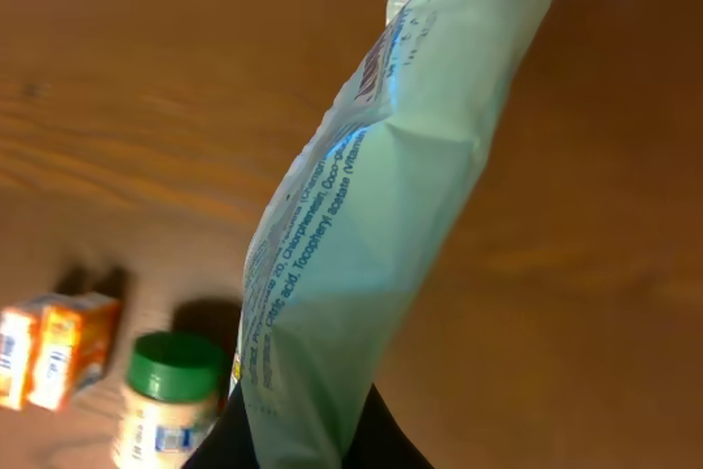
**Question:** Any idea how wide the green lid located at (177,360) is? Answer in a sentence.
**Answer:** For the green lid located at (177,360), the width is 6.0 cm.

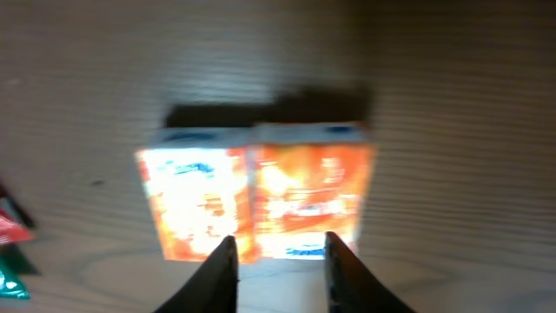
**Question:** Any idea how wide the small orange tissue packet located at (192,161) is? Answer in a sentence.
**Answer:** For the small orange tissue packet located at (192,161), the width is 5.0 cm.

